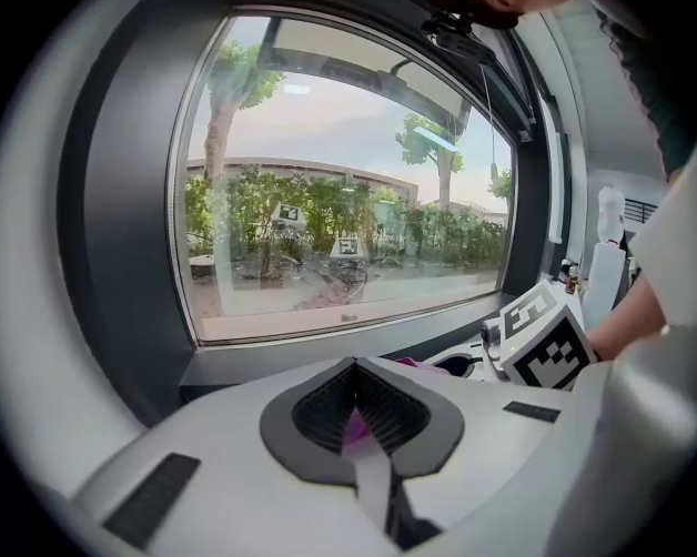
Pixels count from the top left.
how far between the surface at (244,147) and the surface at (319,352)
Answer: Straight line: 296 mm.
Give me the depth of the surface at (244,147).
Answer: 168 mm, roughly.
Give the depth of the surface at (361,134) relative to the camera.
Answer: Its depth is about 216 mm.
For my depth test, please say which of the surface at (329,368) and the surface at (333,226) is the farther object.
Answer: My answer is the surface at (333,226).
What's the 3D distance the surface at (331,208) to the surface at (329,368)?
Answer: Around 222 mm.
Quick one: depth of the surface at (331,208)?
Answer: About 237 mm.
